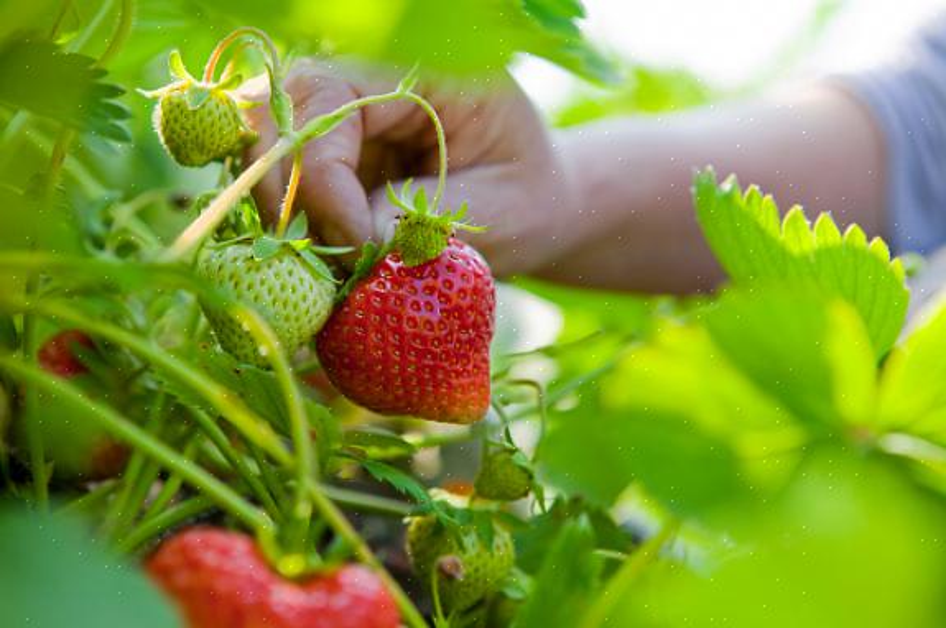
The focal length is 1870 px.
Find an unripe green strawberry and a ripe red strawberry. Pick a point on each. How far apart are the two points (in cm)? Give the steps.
Unripe green strawberry: pixel (267, 295), depth ≈ 38.2 cm
Ripe red strawberry: pixel (417, 326), depth ≈ 41.9 cm
Offset in the image plane ≈ 3.0 cm
Depth offset = 41.9 − 38.2 = 3.7 cm
Straight-line distance = √(offset in the image plane² + depth offset²) = √(3.0² + 3.7²) = 4.8 cm
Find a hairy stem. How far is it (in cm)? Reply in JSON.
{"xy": [272, 161], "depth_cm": 35.9}
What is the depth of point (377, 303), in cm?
41.2
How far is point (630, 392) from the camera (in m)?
0.32
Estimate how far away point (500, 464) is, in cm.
42.3
